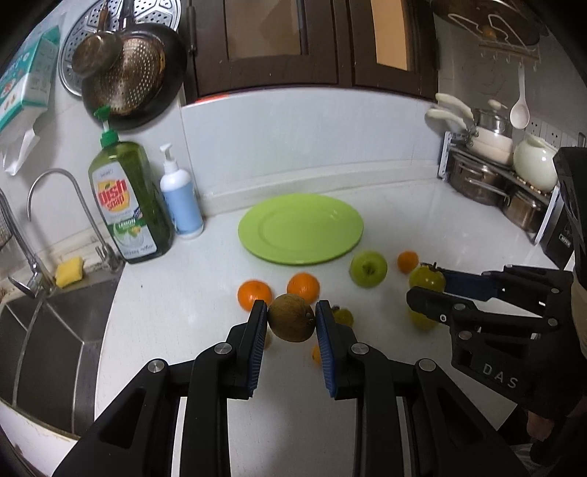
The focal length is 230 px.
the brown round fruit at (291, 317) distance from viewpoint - 4.4 in
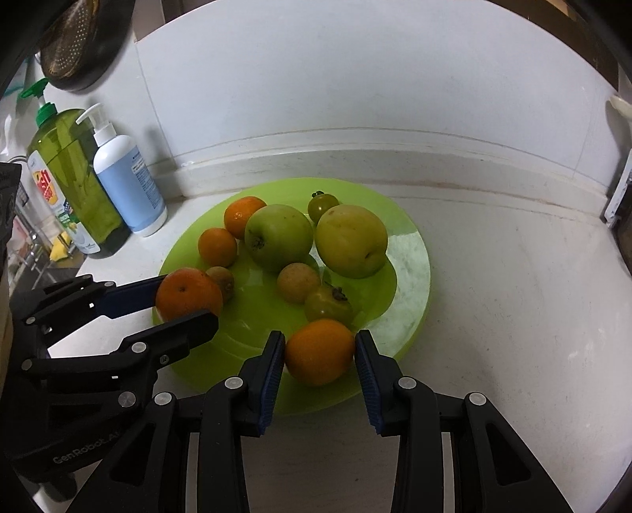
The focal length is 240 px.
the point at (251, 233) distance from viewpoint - 6.5 in
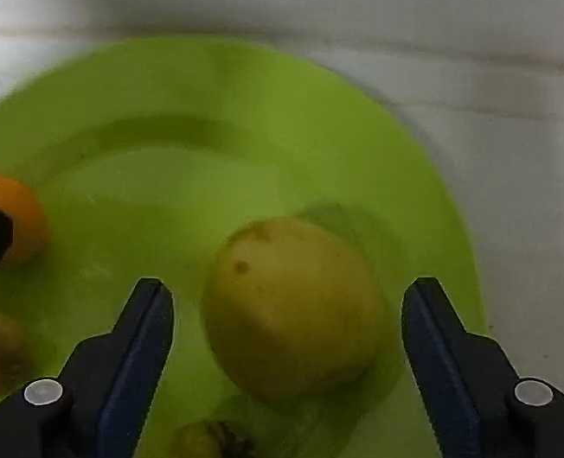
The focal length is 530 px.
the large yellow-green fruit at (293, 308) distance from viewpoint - 5.0 in
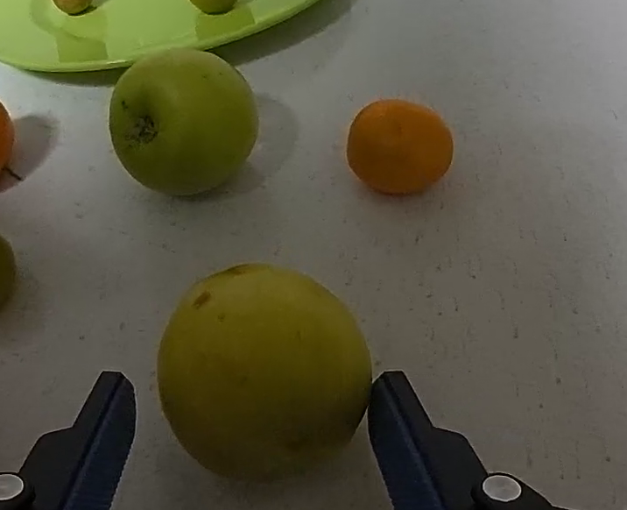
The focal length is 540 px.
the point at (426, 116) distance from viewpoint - 6.7 in
